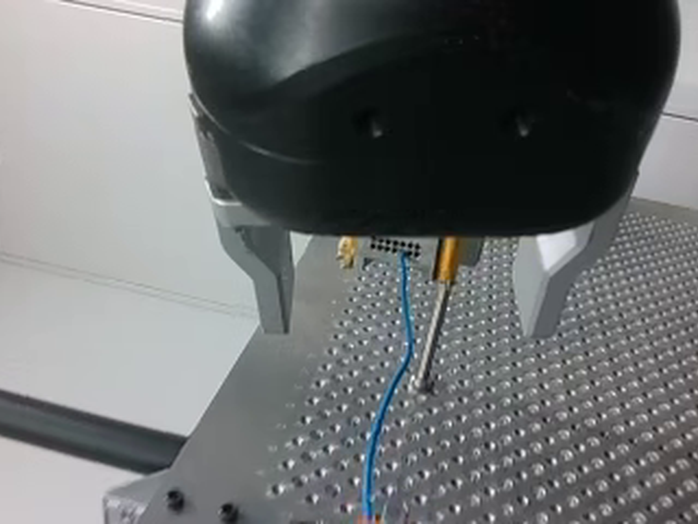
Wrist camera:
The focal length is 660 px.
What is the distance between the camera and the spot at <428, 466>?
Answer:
408 millimetres
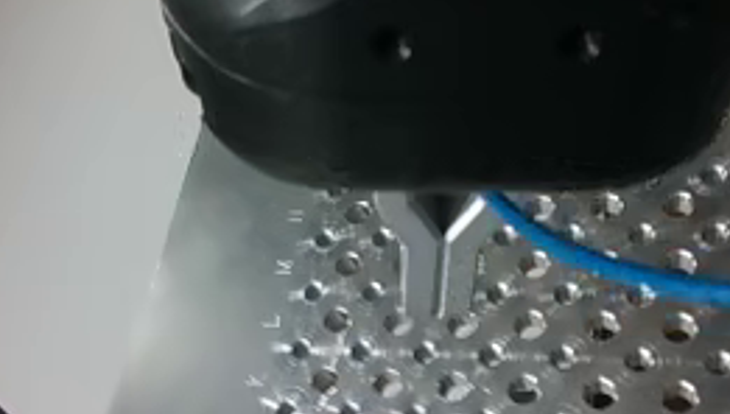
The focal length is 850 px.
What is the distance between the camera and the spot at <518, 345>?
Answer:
243 millimetres
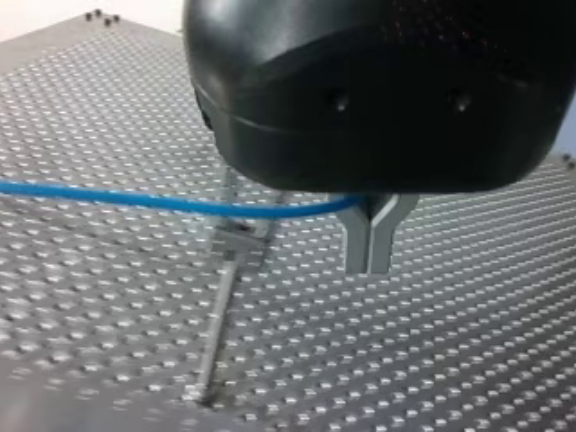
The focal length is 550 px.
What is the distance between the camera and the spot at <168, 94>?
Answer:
695 millimetres
